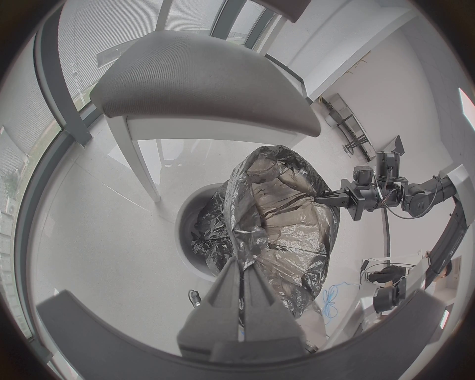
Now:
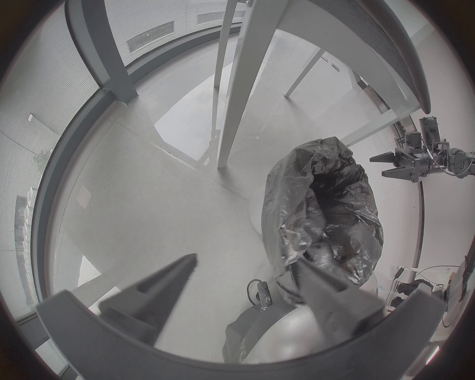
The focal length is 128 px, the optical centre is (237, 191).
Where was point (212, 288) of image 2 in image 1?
[161, 300]
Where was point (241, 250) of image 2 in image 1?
[179, 267]
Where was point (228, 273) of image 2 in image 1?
[171, 287]
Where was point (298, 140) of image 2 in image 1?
[228, 169]
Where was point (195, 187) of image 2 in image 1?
[138, 219]
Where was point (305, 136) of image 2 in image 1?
[235, 164]
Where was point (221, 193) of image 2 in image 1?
[158, 223]
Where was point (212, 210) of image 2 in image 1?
[152, 237]
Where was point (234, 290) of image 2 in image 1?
[180, 301]
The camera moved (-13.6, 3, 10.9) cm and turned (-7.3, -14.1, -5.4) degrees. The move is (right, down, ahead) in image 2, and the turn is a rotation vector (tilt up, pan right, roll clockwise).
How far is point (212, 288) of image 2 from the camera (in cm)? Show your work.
In image 1: (161, 300)
Lens distortion: too large to triangulate
Depth ≈ 31.8 cm
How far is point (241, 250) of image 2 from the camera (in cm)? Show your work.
In image 1: (179, 267)
Lens distortion: too large to triangulate
Depth ≈ 35.7 cm
